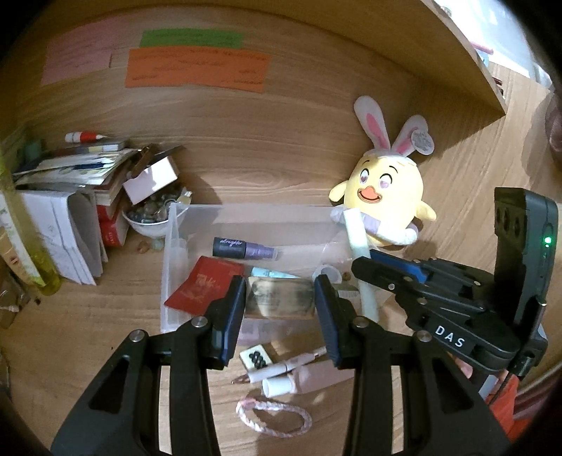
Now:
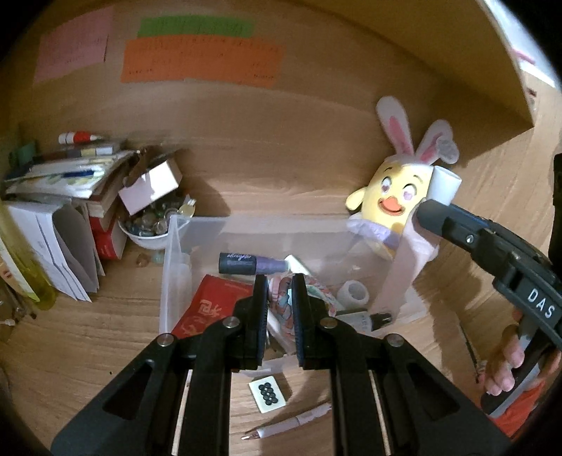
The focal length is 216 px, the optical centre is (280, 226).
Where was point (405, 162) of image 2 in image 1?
[382, 155]
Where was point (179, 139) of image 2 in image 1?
[177, 138]
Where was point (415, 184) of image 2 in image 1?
[391, 174]
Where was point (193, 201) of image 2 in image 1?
[189, 193]
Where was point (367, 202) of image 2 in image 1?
[348, 193]
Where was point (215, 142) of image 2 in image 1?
[208, 141]
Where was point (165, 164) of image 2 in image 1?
[165, 159]
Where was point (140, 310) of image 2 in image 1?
[141, 290]
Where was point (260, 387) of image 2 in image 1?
[250, 355]
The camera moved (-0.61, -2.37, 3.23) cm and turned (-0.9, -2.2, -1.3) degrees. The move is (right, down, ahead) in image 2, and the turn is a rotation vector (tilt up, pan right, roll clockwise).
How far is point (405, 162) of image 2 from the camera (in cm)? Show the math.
Same point in image 1: (382, 155)
Lens distortion: too large to triangulate
Depth by eye ≈ 29.0 cm
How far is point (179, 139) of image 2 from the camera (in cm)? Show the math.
Same point in image 1: (177, 138)
Lens distortion: too large to triangulate
Depth by eye ≈ 25.3 cm
